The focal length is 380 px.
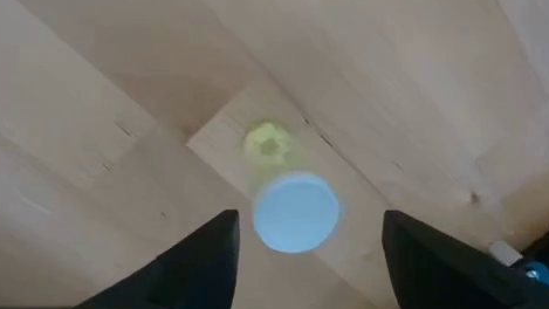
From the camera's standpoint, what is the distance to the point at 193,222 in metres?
0.181

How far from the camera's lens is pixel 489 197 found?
7.88 inches

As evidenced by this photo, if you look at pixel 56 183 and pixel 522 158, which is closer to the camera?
pixel 56 183

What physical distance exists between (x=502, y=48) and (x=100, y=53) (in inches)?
6.68

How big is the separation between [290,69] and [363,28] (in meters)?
0.034

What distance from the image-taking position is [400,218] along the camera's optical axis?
0.101 m

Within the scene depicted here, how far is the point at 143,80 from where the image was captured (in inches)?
5.98

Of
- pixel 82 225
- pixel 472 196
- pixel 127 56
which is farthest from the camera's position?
pixel 472 196

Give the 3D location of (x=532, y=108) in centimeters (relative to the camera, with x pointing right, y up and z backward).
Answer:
(12.5, 2.2, -18.1)

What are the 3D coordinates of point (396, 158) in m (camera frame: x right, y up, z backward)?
(0.059, -0.002, -0.182)

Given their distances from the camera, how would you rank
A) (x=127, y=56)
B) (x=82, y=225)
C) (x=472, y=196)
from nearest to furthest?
(x=127, y=56) < (x=82, y=225) < (x=472, y=196)

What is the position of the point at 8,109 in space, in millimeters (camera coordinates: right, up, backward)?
(-104, 18, -149)

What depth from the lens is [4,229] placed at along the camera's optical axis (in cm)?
16.9

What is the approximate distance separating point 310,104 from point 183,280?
114 millimetres

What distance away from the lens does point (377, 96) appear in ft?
0.551

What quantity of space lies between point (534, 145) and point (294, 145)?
12.5 cm

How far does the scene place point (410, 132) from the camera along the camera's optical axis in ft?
0.583

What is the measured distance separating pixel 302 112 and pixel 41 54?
4.10 inches

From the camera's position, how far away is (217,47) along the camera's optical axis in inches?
5.93

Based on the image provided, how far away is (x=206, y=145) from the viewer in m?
0.166

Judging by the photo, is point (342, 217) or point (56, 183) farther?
point (342, 217)

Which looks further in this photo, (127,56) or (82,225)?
(82,225)

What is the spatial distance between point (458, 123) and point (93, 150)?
0.165 m
